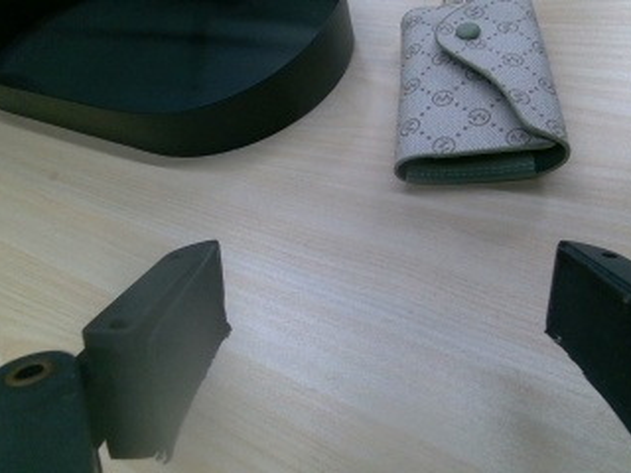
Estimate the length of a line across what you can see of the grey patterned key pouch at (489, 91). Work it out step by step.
True span ≈ 6.0 cm
Edges: (403, 91), (555, 91)
Span in pixels = 555 - 403 = 152 px
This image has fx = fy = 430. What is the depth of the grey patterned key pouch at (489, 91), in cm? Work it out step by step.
Depth = focal length * true span / span in pixels = 430 * 6.0 / 152 = 17.0 cm
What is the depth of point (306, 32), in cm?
25.4
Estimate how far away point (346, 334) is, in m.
0.151
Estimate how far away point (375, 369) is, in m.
0.142
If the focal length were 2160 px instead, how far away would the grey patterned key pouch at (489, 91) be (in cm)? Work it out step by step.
Depth = focal length * true span / span in pixels = 2160 * 6.0 / 152 = 85.3 cm
